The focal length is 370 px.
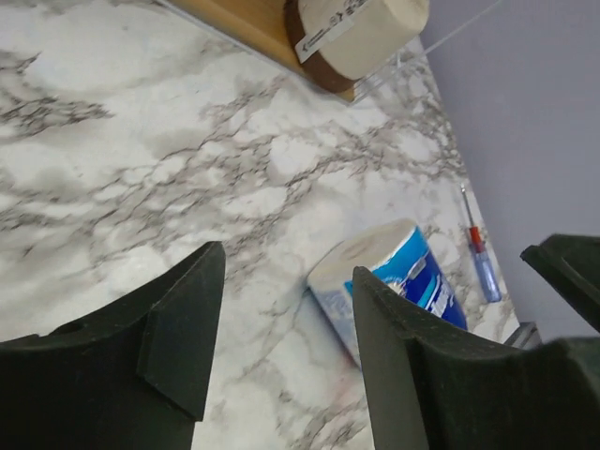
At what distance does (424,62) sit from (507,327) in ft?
1.541

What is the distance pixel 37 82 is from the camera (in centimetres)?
24.6

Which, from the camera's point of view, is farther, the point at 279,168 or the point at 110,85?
the point at 279,168

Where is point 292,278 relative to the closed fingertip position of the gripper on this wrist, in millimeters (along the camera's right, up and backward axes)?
(-3, -27, -193)

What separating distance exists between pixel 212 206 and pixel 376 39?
22.5cm

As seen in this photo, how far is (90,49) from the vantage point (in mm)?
274

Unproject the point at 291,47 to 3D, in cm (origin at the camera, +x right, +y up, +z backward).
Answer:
(-1.2, 19.9, -39.9)

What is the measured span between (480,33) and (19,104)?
64.3 cm

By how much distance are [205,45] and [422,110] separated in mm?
374

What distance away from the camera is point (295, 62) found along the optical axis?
0.400 m

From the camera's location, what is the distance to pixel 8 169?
224 millimetres

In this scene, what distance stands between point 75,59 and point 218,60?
12.6cm

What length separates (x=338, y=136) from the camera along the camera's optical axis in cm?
43.6

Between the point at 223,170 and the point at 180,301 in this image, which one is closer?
the point at 180,301

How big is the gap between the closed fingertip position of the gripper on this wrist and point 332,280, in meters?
0.156

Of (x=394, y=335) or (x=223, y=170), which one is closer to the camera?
(x=394, y=335)

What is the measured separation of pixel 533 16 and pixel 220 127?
1.692 feet

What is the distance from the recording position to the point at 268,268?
1.079 feet

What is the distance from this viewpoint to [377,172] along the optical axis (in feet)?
1.533

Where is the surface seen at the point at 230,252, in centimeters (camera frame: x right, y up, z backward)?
(-6.1, -1.9, -30.8)

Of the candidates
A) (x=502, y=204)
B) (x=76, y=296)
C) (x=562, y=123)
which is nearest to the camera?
(x=76, y=296)

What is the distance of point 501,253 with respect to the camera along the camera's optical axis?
0.639 meters

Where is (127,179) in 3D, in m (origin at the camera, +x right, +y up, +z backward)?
(-0.129, 0.037, -0.269)

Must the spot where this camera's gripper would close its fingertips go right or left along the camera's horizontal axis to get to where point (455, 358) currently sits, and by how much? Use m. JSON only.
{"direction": "right", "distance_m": 0.028}

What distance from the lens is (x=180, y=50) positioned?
12.79 inches

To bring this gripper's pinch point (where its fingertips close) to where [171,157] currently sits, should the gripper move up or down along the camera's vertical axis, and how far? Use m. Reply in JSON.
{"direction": "up", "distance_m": 0.077}

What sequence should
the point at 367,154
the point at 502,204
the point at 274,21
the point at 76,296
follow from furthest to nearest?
the point at 502,204 > the point at 367,154 > the point at 274,21 > the point at 76,296
